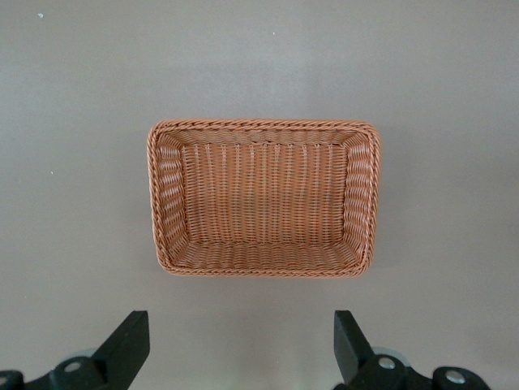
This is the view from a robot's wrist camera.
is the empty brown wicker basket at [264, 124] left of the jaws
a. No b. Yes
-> a
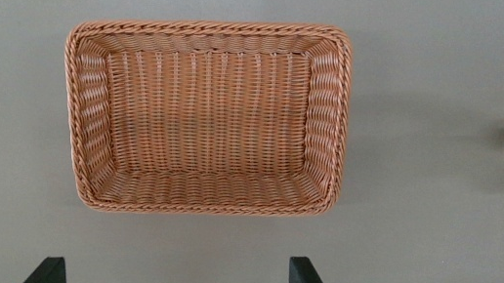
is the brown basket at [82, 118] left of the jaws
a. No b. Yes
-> b
